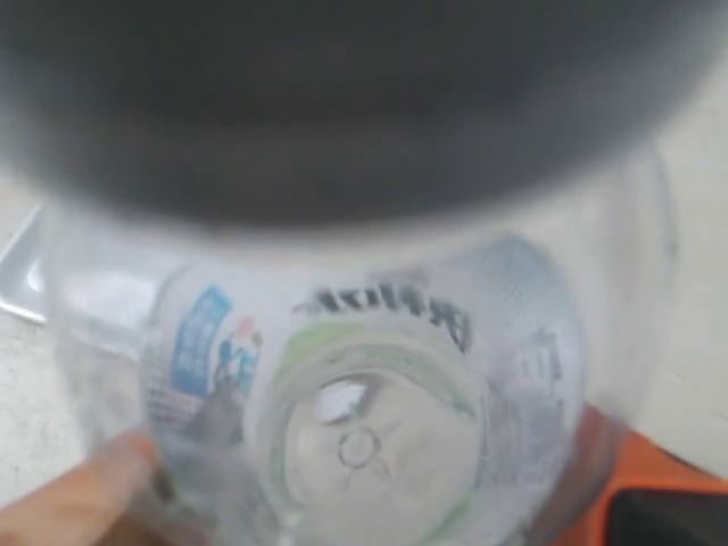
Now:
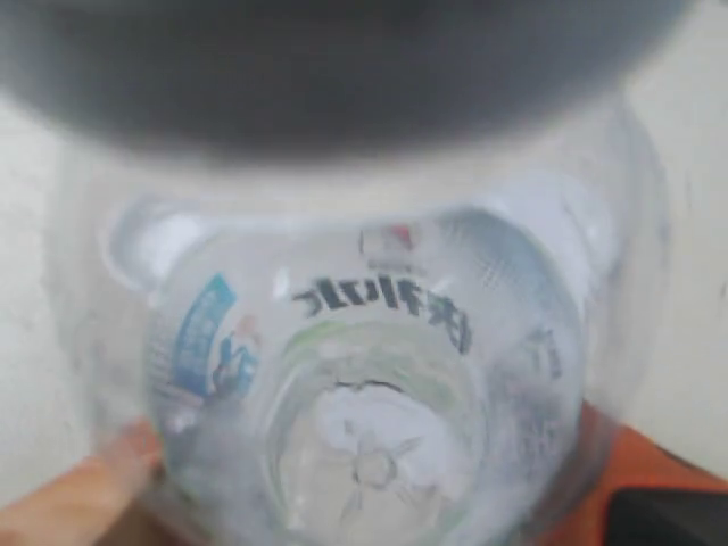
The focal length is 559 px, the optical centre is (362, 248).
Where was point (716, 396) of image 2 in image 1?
[583, 282]
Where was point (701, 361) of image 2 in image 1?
[561, 256]
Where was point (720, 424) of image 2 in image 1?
[595, 306]
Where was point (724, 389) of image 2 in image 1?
[589, 274]
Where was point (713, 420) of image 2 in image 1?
[587, 304]
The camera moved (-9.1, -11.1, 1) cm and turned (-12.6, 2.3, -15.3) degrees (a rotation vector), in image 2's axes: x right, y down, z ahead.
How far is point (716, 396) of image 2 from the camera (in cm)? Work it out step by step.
Same point in image 1: (583, 282)
Lens distortion: small
With the camera's turn undone = (583, 282) rotated by (12.6, -2.3, 15.3) degrees = (557, 214)
Parallax in y = 214 - 396 = -182 px
Pixels from centre = 214 - 248 = -34 px
Depth = (focal length * move down - pixels from centre * move ahead) / parallax = (559 * (-11.1) - (-34) * 1) / (-182) = (-6204.9 - (-34)) / (-182) = -6170.9 / (-182) = 33.9 cm
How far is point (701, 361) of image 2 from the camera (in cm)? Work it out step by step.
Same point in image 1: (561, 256)
Lens distortion: small
With the camera's turn undone = (561, 256) rotated by (12.6, -2.3, 15.3) degrees = (545, 183)
Parallax in y = 183 - 361 = -178 px
Pixels from centre = 183 - 248 = -65 px
Depth = (focal length * move down - pixels from centre * move ahead) / parallax = (559 * (-11.1) - (-65) * 1) / (-178) = (-6204.9 - (-65)) / (-178) = -6139.9 / (-178) = 34.5 cm
